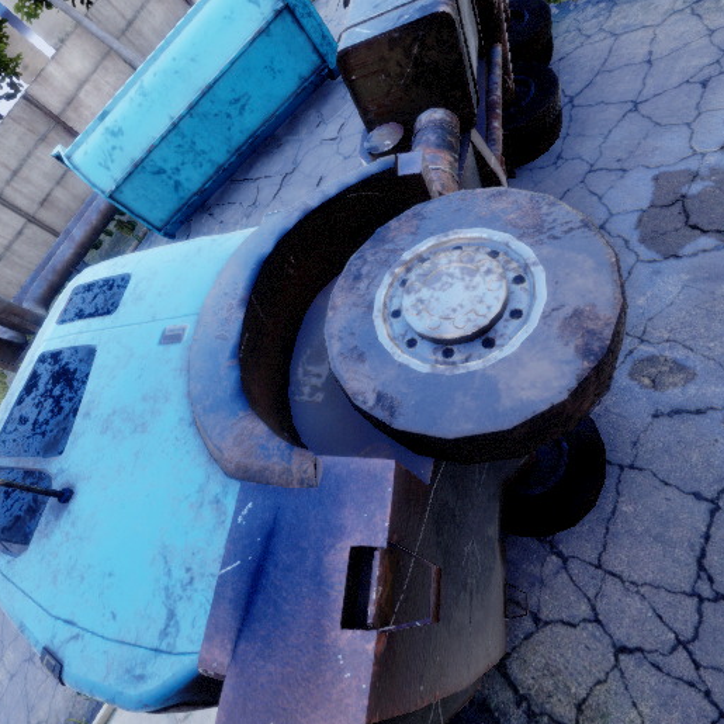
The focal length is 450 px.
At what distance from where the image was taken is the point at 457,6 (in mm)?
2754

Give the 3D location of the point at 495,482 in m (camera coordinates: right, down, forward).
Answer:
(0.98, 0.88, 3.41)

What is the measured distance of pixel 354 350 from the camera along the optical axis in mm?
2020

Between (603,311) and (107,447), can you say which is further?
(107,447)

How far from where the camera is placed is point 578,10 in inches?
250

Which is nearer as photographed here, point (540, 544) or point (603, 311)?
point (603, 311)

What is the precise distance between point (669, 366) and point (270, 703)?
3.91m

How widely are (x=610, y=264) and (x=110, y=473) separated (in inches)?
94.1

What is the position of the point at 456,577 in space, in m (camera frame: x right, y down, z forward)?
(0.48, 1.08, 2.37)

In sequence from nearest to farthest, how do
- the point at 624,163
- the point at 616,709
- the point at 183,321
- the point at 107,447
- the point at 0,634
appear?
1. the point at 107,447
2. the point at 183,321
3. the point at 616,709
4. the point at 624,163
5. the point at 0,634

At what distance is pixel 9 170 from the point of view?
40.9ft

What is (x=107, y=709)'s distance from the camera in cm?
560

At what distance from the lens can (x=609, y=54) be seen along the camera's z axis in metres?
5.69

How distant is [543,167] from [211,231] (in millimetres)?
7232

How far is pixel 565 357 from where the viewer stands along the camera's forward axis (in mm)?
1639

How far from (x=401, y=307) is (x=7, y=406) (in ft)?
8.66

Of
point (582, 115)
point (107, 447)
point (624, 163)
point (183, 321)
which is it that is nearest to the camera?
point (107, 447)

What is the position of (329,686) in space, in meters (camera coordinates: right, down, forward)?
(-0.10, 0.98, 1.42)

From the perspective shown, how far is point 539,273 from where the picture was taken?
1827 mm

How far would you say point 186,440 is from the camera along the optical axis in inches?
81.7

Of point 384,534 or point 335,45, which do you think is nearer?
point 384,534

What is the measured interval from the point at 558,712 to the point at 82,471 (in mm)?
3597

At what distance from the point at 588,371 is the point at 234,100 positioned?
9.48 m
